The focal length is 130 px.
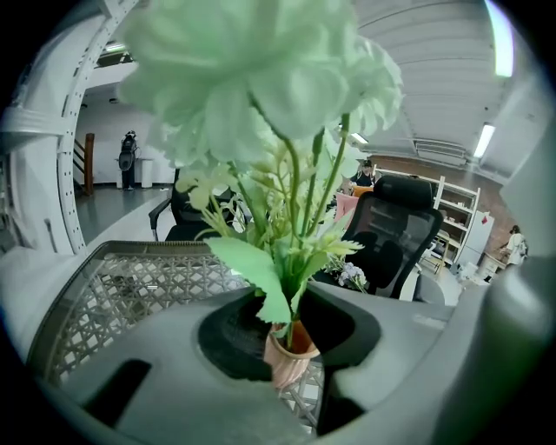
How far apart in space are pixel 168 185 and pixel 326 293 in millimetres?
4272

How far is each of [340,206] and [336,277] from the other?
1752mm

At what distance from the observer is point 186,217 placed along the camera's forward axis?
87.9 cm

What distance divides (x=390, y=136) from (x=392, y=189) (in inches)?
148.62

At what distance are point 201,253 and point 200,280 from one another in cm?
10.9

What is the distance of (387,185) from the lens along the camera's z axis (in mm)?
664

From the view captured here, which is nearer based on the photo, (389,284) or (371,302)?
(371,302)

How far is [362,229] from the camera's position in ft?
2.378

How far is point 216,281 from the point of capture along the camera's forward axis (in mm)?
276

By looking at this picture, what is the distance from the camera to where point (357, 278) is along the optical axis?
58.7cm

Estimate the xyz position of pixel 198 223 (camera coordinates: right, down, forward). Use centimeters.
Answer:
(-65.9, 2.3, 94.7)

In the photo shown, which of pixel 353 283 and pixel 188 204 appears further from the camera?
pixel 188 204

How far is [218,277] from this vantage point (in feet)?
0.942

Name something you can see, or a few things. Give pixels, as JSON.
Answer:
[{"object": "small terracotta vase", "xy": [287, 366]}]

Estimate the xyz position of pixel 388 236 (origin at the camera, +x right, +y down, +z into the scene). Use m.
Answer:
(0.583, 0.087, 0.594)

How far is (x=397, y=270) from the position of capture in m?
0.497

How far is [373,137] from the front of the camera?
311.9cm
